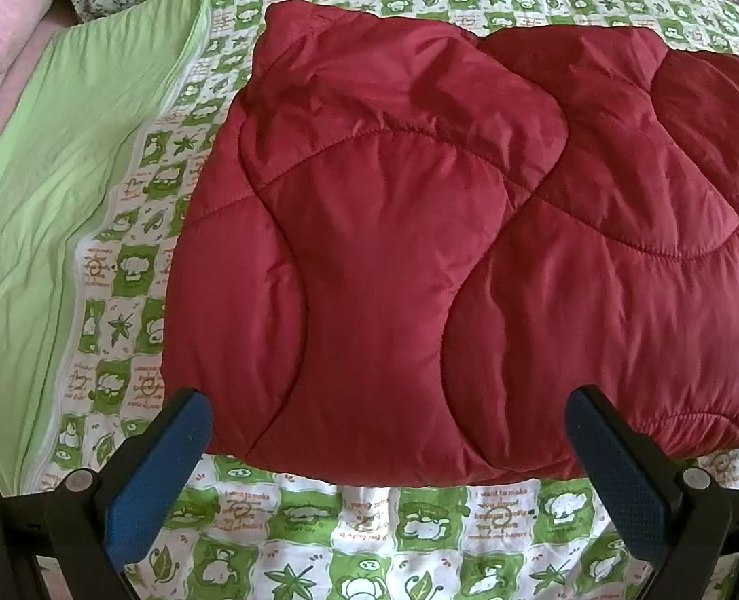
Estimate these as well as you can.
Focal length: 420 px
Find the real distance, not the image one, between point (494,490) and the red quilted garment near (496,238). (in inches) The distance of point (494,490) from the red quilted garment near (496,238) is about 5.7 inches.
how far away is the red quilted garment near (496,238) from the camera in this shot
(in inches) The range from the camera to the red quilted garment near (496,238) is 7.1 inches.
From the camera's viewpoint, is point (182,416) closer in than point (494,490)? yes
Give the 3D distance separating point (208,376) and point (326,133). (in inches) As the crow flies, point (208,376) to point (326,133) is 5.4 inches.
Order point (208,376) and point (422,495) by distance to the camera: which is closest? The nearer to the camera, of point (208,376) and point (422,495), is point (208,376).
